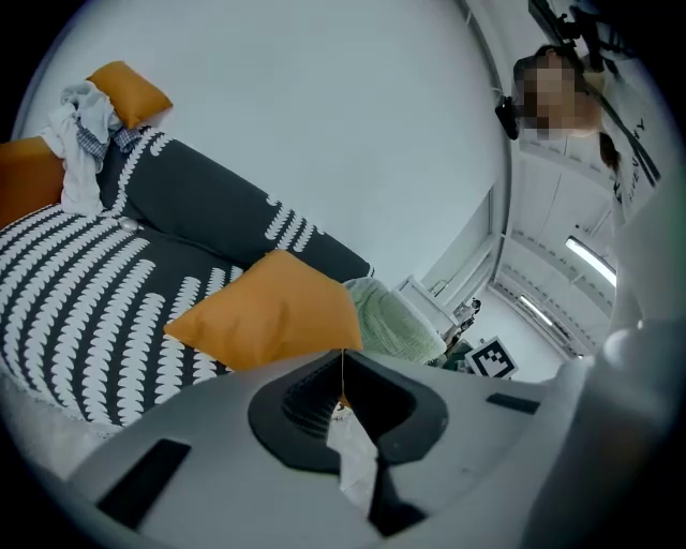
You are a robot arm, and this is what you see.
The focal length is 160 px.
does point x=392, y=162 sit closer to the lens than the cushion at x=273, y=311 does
No.

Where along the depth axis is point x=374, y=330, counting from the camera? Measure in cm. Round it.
68cm from the camera.

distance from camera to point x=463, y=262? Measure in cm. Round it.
249cm.

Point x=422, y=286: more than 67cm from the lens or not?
Yes.

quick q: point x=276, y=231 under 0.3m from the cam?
No.

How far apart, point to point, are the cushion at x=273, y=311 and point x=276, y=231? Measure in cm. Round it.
About 45cm apart.

